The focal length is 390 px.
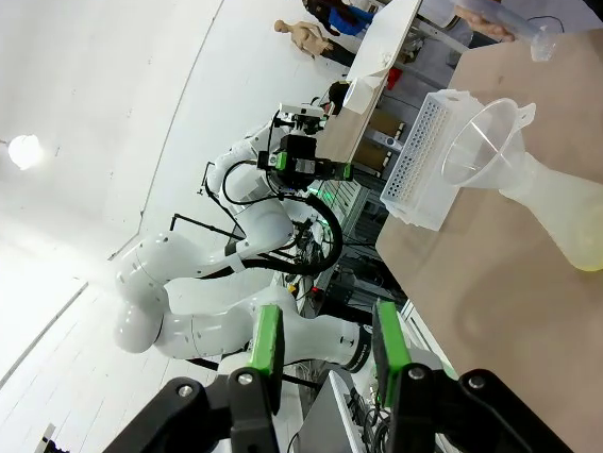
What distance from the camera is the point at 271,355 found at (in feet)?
0.41

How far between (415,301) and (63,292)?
348.4 cm

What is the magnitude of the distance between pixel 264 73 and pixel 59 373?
373.1 cm

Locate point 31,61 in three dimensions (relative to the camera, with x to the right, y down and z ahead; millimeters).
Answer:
(-3381, -2057, 3654)

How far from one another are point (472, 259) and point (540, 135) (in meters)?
0.24

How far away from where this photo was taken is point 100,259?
3.98 m

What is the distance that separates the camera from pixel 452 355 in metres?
0.56

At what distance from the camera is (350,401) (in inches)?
39.95

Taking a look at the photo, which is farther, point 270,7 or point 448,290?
point 270,7

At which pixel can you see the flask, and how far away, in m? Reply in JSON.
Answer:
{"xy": [570, 213], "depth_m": 0.313}

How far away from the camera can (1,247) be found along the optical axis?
3.10 m

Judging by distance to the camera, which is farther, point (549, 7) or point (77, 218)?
point (77, 218)

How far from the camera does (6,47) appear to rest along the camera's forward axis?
11.438 ft

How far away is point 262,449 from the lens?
8.4cm

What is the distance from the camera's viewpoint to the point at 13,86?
3700 millimetres

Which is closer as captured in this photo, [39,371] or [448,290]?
[448,290]

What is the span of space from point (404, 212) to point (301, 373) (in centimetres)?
310.0

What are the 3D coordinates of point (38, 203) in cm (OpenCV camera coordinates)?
(-341.2, -30.0, 419.8)
